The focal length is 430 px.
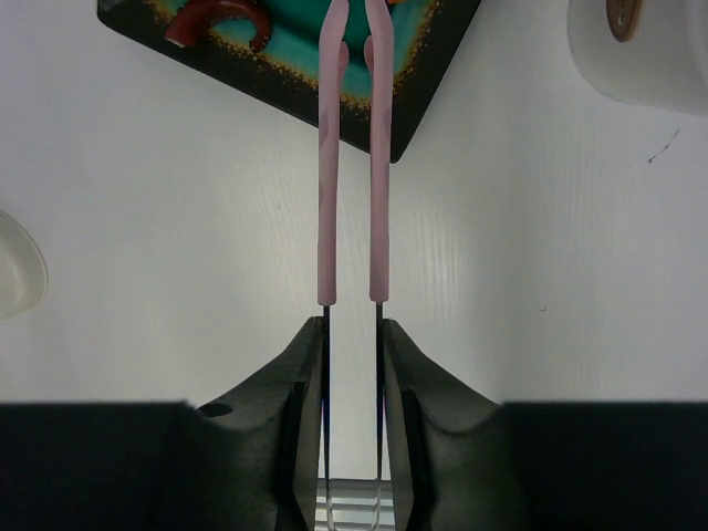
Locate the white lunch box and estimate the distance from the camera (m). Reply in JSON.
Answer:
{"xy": [653, 55], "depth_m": 0.241}

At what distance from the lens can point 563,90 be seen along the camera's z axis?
10.27 inches

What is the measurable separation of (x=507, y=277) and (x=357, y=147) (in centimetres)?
14.4

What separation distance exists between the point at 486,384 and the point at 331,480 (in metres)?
0.196

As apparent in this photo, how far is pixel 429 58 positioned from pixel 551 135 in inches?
3.64

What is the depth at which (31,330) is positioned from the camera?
16.36 inches

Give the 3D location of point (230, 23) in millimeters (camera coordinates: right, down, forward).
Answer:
(-77, -149, 260)

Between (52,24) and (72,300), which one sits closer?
(52,24)

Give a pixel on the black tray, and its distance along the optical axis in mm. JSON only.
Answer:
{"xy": [409, 105], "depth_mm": 261}

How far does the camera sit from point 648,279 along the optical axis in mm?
303

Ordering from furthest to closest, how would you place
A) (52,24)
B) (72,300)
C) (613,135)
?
(72,300), (52,24), (613,135)

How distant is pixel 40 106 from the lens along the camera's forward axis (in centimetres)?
31.6

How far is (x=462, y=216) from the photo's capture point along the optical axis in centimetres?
30.4

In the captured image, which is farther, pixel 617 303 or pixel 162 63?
pixel 617 303

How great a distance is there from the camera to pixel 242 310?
1.203 ft

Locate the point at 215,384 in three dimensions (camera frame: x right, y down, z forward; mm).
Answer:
(-136, 108, 409)

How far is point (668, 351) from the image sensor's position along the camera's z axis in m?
0.325

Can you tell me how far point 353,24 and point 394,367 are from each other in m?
0.227

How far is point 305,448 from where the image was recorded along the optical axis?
0.095 m
